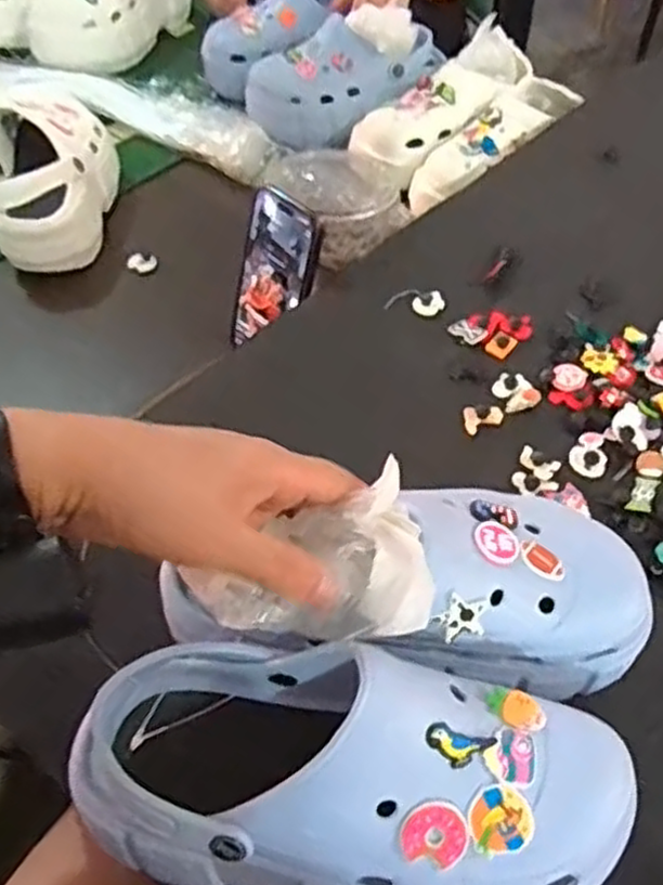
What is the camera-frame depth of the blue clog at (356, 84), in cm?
98.8
